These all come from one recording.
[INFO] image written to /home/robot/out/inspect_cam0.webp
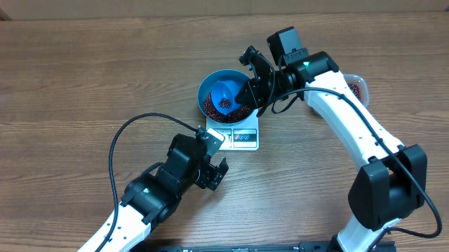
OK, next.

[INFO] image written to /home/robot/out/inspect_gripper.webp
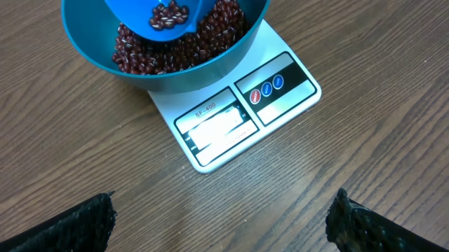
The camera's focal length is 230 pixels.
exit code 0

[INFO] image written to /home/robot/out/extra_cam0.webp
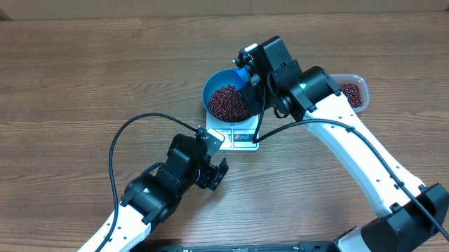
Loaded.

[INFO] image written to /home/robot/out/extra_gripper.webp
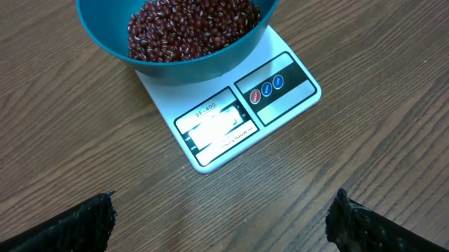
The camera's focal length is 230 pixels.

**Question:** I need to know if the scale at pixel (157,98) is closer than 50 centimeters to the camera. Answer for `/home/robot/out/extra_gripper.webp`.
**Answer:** Yes.

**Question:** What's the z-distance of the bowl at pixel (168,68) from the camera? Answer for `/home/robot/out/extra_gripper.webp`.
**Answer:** Approx. 16 centimeters.

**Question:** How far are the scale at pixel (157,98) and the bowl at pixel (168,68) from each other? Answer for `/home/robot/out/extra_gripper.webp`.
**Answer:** Approx. 9 centimeters.

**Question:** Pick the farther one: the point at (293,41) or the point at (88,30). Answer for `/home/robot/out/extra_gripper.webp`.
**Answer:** The point at (293,41).

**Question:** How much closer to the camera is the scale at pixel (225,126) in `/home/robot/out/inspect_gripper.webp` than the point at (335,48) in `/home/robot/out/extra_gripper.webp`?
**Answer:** 4 centimeters.

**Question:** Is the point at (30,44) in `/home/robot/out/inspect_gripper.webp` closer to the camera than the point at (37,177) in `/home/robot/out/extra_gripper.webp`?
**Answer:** No.

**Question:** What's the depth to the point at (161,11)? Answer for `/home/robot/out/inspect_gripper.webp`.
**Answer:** Approx. 21 centimeters.

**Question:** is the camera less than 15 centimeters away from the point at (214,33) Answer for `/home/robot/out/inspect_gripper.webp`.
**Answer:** No.

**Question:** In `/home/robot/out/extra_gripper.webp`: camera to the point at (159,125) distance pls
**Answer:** Approx. 25 centimeters.

